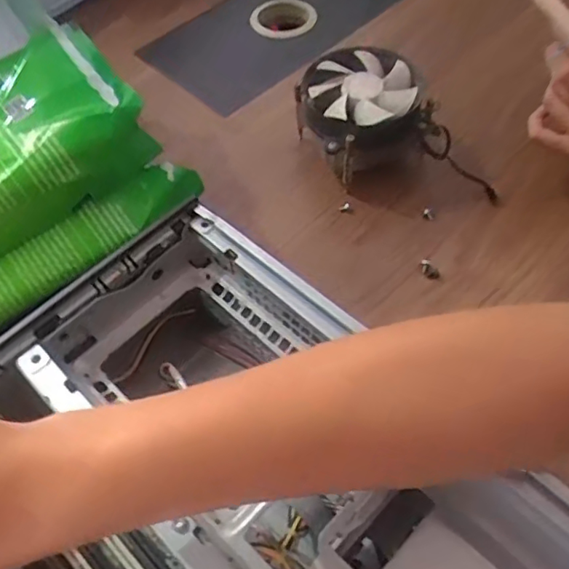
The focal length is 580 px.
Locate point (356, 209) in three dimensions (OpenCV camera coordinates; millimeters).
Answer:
(59, -61, 469)

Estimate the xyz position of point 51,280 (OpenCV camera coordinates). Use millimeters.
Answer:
(-157, -3, 389)

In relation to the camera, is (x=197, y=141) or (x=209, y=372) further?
(x=197, y=141)

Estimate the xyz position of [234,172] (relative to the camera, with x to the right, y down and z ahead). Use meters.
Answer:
(-0.045, -0.101, 0.518)

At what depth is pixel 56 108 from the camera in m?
0.383

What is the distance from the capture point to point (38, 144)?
1.205 feet

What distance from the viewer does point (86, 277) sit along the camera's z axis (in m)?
0.320

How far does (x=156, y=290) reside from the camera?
0.353 m

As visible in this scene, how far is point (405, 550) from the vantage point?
264 millimetres

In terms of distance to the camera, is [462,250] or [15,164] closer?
[15,164]

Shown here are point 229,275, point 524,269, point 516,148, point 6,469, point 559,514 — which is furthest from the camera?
point 516,148

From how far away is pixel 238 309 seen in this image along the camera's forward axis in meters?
0.352

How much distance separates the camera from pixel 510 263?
450mm

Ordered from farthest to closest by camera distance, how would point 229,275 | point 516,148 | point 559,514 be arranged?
point 516,148 → point 229,275 → point 559,514

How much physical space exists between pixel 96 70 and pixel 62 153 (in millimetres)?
63

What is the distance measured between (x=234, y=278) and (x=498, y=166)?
0.363 meters

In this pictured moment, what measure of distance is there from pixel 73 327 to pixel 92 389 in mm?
36

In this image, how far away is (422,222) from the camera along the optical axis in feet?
1.523

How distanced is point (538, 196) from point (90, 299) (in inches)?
14.01

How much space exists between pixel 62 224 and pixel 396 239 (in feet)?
0.816

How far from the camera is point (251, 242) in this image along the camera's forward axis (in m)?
0.329

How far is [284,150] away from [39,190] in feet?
0.759

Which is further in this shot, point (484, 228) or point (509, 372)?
point (484, 228)
